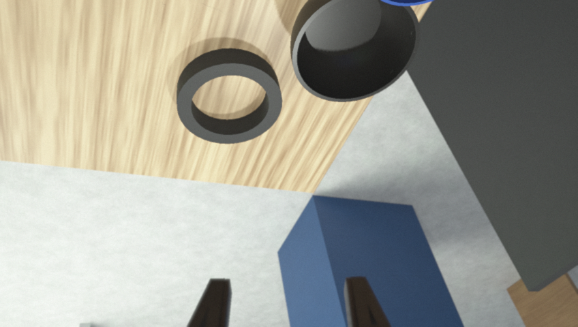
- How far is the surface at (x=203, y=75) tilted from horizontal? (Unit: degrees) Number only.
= 0
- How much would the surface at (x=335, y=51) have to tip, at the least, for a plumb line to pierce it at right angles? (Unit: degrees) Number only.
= 0
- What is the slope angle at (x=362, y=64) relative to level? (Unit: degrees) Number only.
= 61
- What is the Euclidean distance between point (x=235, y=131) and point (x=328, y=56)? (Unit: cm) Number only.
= 12.4
